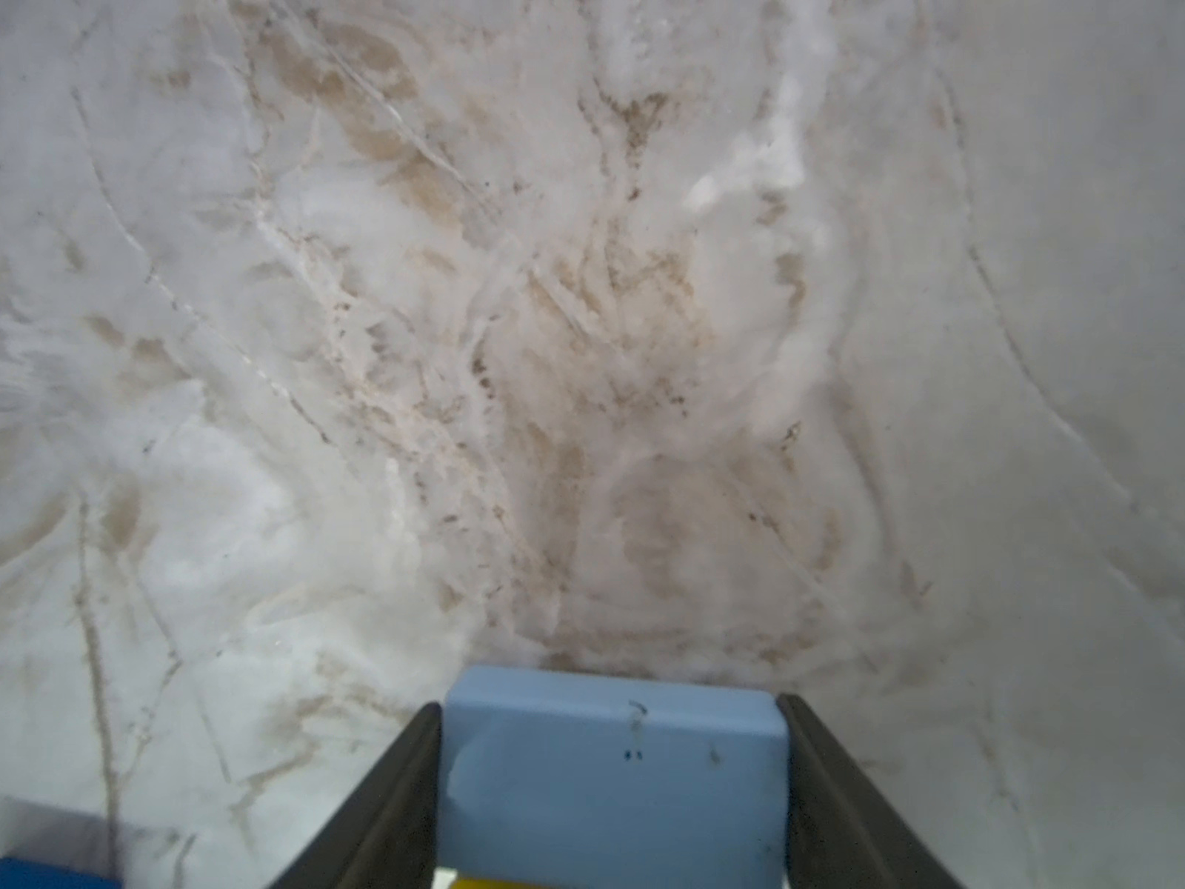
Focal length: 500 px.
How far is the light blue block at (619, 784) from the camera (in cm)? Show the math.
Physical span ≈ 6.0 cm
Edge pixels: (440, 770), (787, 798)
Span in the image = √((787 − 440)² + (798 − 770)²) = 348 px
Depth = focal length × physical span / span in the image = 500 × 6.0 / 348 = 8.6 cm
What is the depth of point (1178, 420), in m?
0.10
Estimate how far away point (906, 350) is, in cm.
10.1
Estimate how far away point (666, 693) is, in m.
0.09
